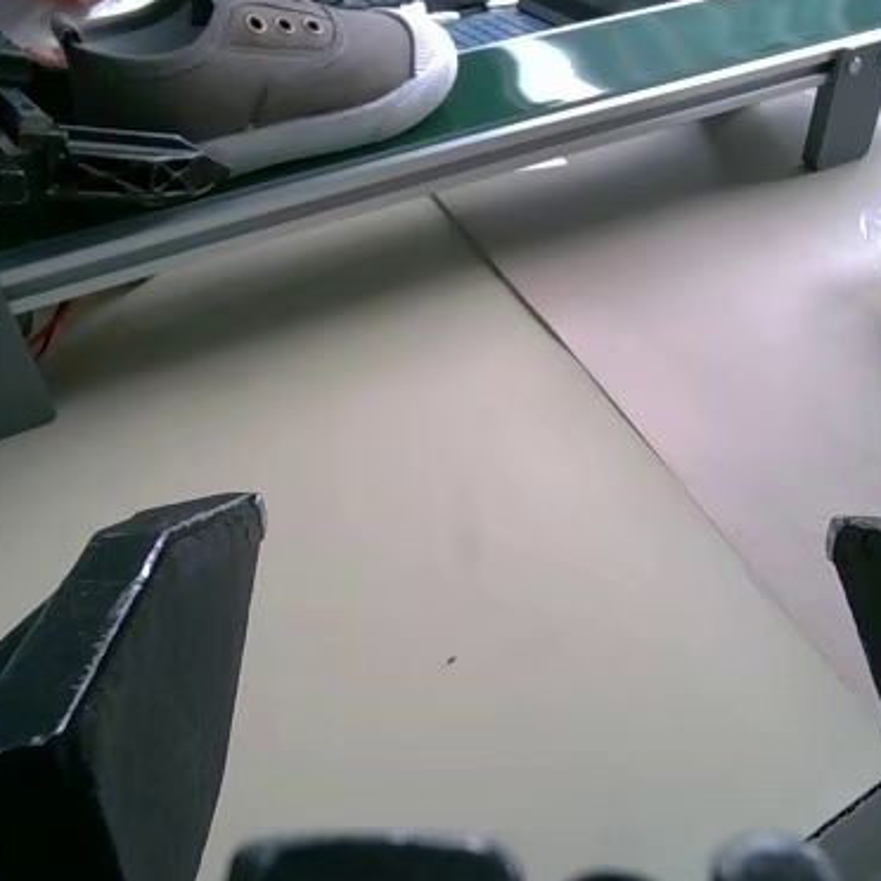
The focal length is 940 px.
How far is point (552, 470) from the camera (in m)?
0.362
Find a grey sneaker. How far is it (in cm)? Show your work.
Pixel: (235, 65)
Endpoints: (60, 37), (426, 113)
Apparent size = sqrt((426 - 60)^2 + (113 - 37)^2) = 374 px
Real size: about 14.5 cm
Depth = focal length * real size / apparent size = 940 * 14.5 / 374 = 36.4 cm
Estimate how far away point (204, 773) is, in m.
0.082
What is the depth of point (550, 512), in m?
0.345
